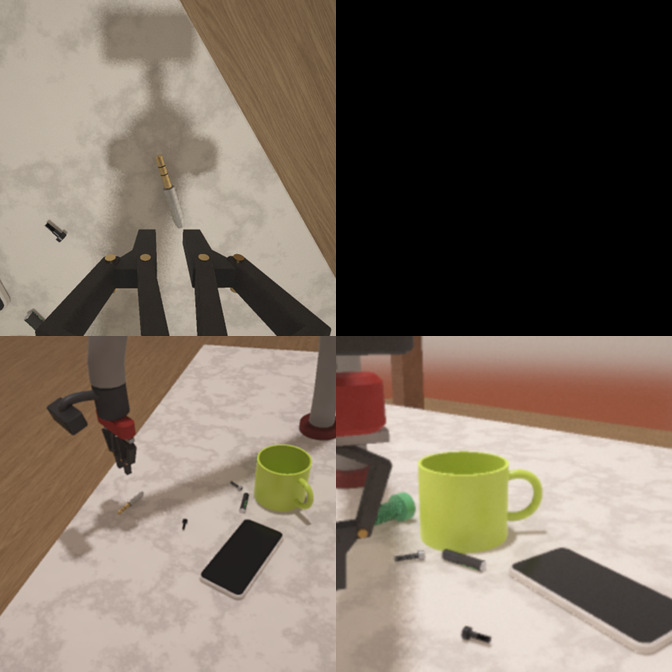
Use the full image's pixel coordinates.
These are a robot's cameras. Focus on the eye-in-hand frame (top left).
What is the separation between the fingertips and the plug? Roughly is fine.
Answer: 7 cm
